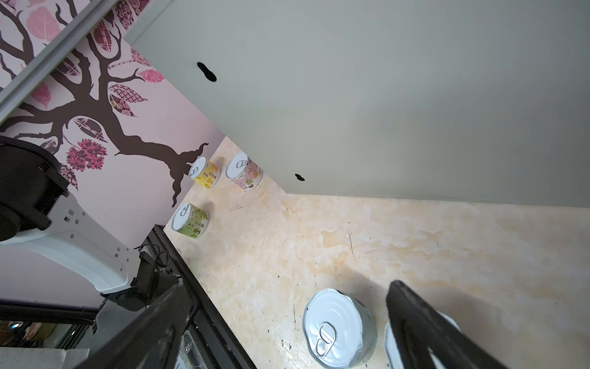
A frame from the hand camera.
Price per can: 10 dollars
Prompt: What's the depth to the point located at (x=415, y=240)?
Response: Approximately 290 mm.

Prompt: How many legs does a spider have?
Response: A spider has eight legs.

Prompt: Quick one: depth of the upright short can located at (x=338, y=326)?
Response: Approximately 238 mm.

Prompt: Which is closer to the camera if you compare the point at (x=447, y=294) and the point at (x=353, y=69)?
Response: The point at (x=353, y=69).

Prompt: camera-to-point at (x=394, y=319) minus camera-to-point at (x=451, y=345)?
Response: Approximately 30 mm.

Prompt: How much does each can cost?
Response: 10 dollars

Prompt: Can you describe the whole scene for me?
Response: A beige, marble-patterned surface holds several short cans, some close to the camera and a few with colourful labels farther off. A large plain grey panel stands across the back, and part of a white and black robot arm is at the left. Behind the arm is a pale pink wall decorated with a dark tree and pink leaves and flowers.

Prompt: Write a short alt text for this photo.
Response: Short cans stand on a marble-look surface beside a plain grey panel, with part of a robot arm at the left.

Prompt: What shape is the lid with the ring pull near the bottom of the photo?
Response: Round

